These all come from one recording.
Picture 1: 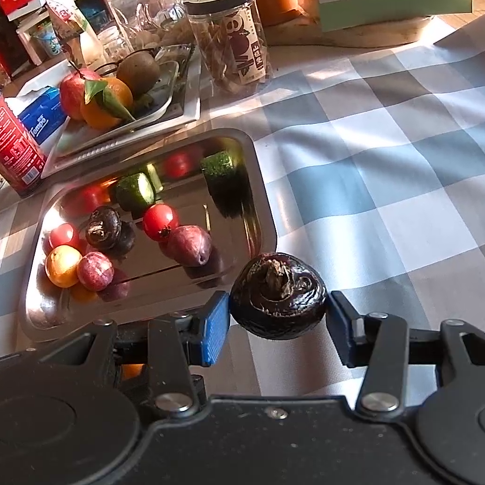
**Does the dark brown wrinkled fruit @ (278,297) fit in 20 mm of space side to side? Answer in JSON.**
{"estimate": false}

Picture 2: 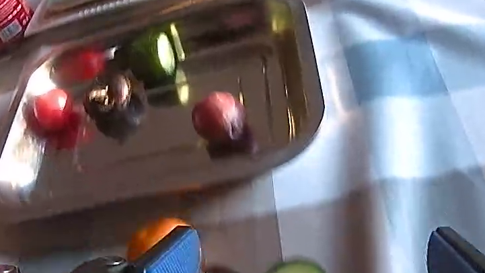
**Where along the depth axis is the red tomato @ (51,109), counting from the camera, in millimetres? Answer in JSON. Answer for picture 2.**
{"estimate_mm": 361}

